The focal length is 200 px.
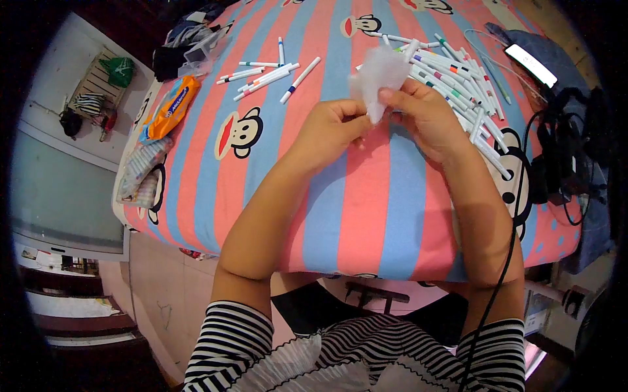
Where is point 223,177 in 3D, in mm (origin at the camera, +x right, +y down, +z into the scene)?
(-167, -33, 336)

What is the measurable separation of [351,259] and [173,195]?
39.1 cm

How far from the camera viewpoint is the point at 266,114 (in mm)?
347

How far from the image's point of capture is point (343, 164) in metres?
0.287

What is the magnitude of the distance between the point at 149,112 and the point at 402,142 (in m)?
0.801

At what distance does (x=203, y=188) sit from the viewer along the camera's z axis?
1.127 feet

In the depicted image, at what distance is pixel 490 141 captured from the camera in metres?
0.223

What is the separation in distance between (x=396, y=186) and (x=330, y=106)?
5.35 inches

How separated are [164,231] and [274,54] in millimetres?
499

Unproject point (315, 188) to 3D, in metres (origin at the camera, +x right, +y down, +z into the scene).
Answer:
(0.000, -0.010, 0.294)

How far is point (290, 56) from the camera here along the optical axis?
0.370m

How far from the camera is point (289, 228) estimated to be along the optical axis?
28.4 cm

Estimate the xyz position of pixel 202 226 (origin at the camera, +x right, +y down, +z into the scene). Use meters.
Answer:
(-0.222, 0.061, 0.346)

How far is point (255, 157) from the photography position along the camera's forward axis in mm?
330

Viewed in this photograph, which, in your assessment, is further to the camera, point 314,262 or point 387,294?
point 387,294

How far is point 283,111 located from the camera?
341mm

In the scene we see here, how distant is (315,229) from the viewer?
0.947ft

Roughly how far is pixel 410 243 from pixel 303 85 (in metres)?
0.326

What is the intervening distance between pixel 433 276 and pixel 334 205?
0.194m
